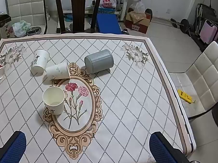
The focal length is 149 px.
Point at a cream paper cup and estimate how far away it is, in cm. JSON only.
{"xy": [53, 100], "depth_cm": 48.2}
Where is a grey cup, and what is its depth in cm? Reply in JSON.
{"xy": [98, 61], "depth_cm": 59.5}
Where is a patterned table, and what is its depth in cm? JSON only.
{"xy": [137, 107], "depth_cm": 55.7}
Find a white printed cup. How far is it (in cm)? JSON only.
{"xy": [40, 60], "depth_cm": 60.4}
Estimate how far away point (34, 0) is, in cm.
123.7
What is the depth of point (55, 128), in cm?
49.5
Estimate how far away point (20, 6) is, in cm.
125.2
